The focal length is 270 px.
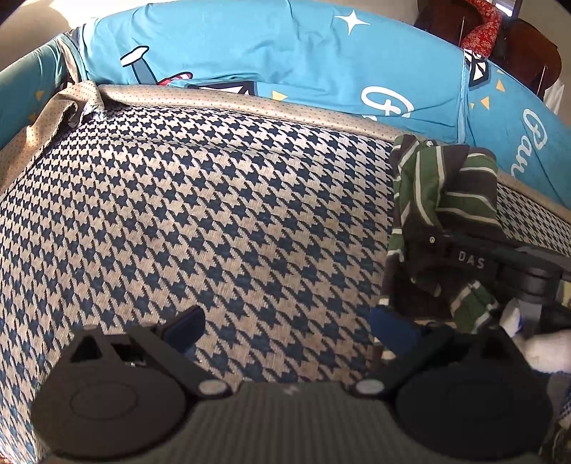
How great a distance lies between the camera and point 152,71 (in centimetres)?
32.5

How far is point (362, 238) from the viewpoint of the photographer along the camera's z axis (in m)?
0.24

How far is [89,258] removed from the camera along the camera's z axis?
0.623 ft

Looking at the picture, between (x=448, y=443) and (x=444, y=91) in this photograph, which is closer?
(x=448, y=443)

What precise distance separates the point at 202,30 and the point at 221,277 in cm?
36.0

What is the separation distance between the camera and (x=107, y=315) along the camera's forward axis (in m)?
0.17

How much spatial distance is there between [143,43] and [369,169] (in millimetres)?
409

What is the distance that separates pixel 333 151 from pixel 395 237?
0.442 ft

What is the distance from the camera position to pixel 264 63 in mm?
309

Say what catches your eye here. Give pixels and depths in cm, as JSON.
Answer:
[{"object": "blue cartoon-print duvet", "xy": [285, 53], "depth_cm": 29.9}, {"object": "houndstooth bed cover", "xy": [213, 213], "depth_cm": 23.7}]

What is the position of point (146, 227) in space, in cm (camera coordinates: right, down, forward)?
(-13.3, -1.6, 22.0)

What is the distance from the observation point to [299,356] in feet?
0.58

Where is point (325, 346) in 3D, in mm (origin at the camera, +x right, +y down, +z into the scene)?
(25, 74, 184)

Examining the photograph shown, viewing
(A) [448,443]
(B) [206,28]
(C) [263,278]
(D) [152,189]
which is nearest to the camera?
(A) [448,443]

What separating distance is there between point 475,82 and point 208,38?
40.7cm

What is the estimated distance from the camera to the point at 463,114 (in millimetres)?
309

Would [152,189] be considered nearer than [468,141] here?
Yes

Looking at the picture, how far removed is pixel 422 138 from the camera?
34.2 cm
